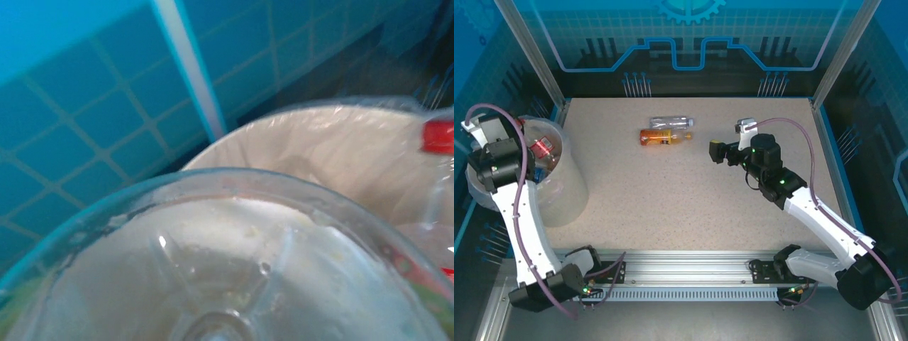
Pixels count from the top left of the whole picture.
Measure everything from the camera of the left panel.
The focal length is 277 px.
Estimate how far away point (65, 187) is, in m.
0.184
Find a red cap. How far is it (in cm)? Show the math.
Position in the image: (439, 137)
Opposite edges: (437, 154), (439, 120)
Apparent span = √((439 − 437)² + (154 − 120)²) = 34 px
Actual span ≈ 2.0 cm
Depth = focal length × actual span / apparent span = 277 × 2.0 / 34 = 16.3 cm
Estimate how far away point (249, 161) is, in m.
0.243
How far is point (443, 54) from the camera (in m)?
0.375
